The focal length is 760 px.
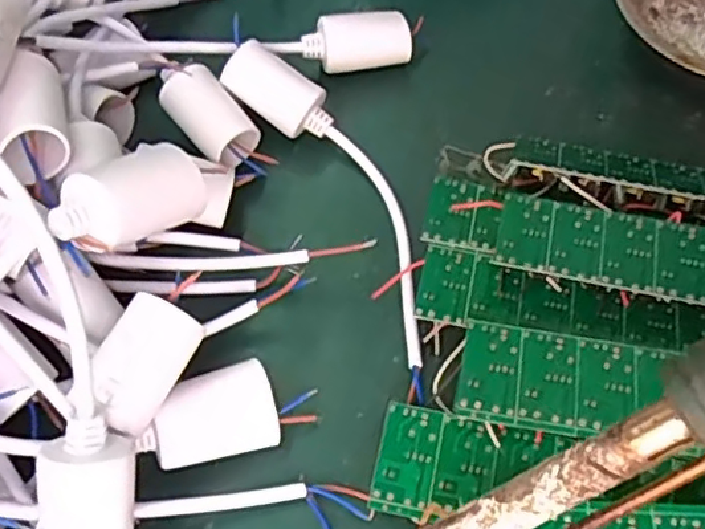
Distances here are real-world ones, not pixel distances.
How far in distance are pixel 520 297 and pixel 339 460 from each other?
0.096 metres

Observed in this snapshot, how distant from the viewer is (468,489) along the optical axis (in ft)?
0.875

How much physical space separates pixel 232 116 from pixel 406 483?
0.181 m

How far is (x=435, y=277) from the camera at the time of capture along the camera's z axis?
313mm

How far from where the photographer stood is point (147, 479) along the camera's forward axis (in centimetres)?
27.0

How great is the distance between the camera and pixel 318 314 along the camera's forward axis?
12.97 inches

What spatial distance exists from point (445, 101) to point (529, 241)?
12.0 cm

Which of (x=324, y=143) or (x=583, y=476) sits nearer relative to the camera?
(x=583, y=476)

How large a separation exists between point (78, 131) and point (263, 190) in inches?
3.86

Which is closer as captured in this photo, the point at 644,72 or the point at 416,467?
the point at 416,467

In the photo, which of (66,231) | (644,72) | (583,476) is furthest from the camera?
(644,72)

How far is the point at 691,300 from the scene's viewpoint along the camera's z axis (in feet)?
0.940

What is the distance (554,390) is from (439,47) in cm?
21.7

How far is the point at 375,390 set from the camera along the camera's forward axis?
30.4 cm

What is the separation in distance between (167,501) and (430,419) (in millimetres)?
96

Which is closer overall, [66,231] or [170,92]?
[66,231]

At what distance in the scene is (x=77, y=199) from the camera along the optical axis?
0.832 feet

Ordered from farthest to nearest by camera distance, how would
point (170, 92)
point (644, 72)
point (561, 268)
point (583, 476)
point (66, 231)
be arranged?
point (644, 72) → point (170, 92) → point (561, 268) → point (66, 231) → point (583, 476)

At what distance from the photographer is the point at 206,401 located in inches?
11.06

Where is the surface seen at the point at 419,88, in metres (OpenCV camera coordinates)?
(0.035, -0.091, 0.395)

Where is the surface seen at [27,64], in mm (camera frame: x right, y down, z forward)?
(-121, -74, 287)

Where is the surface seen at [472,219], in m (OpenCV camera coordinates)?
(0.051, -0.019, 0.326)

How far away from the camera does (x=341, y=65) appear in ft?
1.271
